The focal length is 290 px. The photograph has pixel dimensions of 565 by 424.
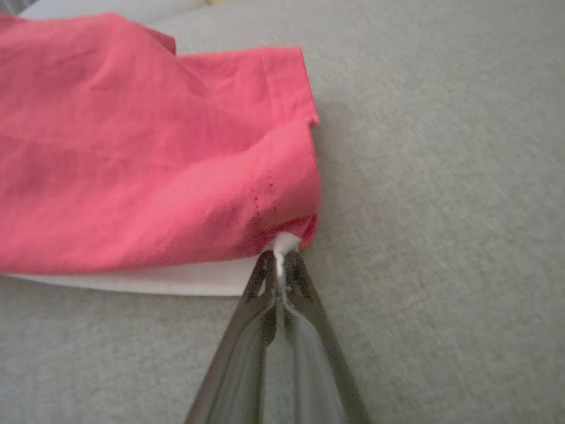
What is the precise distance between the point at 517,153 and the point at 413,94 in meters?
0.054

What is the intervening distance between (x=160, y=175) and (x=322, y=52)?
129 mm

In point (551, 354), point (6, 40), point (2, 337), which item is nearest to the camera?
point (551, 354)

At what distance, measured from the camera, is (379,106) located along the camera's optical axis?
0.145m

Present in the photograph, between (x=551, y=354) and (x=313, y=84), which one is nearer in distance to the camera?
(x=551, y=354)

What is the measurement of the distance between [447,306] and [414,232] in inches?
1.05

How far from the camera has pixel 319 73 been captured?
17.0 centimetres

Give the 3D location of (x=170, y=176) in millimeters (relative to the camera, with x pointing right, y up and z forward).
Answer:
(-45, 14, 118)

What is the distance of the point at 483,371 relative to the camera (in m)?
0.076

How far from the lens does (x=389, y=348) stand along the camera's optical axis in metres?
0.082

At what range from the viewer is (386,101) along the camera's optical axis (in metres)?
0.146

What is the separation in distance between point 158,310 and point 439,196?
0.109m

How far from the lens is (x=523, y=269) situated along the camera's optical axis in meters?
0.089

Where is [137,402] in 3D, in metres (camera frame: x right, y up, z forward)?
(-0.045, -0.058, 0.082)

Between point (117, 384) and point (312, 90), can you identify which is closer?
point (117, 384)

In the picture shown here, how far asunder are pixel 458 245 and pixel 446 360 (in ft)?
0.123

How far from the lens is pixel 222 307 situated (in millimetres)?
98

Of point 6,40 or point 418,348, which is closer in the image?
point 418,348

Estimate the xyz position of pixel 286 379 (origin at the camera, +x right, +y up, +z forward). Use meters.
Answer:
(0.001, -0.048, 0.080)

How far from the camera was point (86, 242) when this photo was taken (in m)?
0.103

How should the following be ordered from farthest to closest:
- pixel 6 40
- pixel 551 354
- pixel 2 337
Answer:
pixel 6 40, pixel 2 337, pixel 551 354

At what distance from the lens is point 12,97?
0.124m

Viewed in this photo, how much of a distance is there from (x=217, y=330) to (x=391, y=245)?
0.215ft
